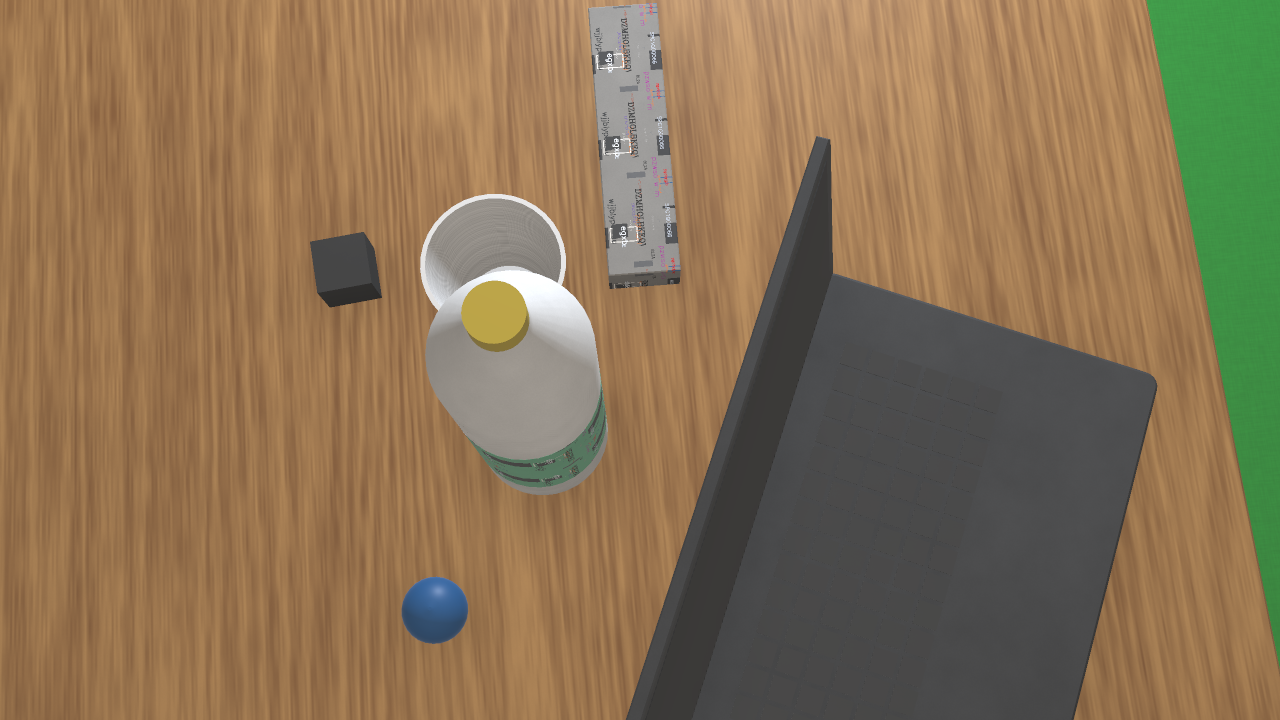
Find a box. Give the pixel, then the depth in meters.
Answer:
(634, 147), 0.924 meters

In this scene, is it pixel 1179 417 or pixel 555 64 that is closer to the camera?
pixel 1179 417

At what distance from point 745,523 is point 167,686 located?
39.5 cm

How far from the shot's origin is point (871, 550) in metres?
0.88

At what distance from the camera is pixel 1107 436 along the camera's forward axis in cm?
89.8

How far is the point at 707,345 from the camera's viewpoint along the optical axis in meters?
0.93

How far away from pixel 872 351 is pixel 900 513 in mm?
112

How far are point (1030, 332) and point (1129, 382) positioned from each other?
73 millimetres

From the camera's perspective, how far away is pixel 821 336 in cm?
91.4

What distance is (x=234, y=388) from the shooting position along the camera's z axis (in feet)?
3.02

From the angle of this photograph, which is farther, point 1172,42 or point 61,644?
point 1172,42

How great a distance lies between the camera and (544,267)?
2.971 feet

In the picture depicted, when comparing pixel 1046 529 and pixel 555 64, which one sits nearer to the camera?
pixel 1046 529

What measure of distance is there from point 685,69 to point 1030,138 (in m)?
0.25

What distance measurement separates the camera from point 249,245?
0.94m

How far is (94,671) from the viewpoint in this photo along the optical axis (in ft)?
2.88

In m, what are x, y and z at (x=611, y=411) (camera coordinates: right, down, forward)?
(-0.020, 0.035, 0.915)

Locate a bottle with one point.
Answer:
(521, 379)

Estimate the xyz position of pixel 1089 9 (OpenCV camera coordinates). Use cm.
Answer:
(33.2, -25.9, 98.3)
